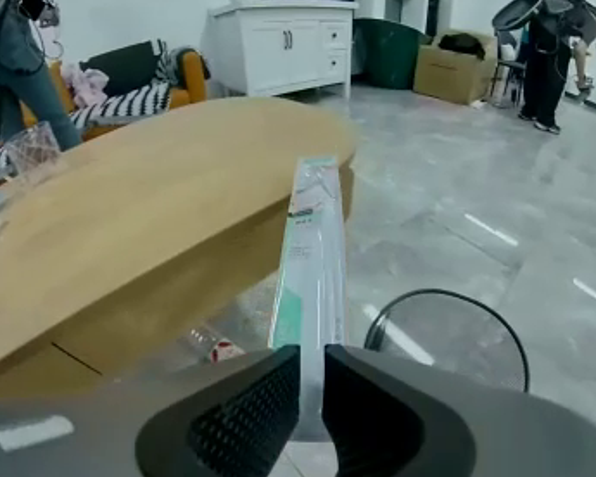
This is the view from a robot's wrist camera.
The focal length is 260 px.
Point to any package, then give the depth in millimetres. (310, 244), 150mm
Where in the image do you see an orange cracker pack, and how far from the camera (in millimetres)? No orange cracker pack visible.
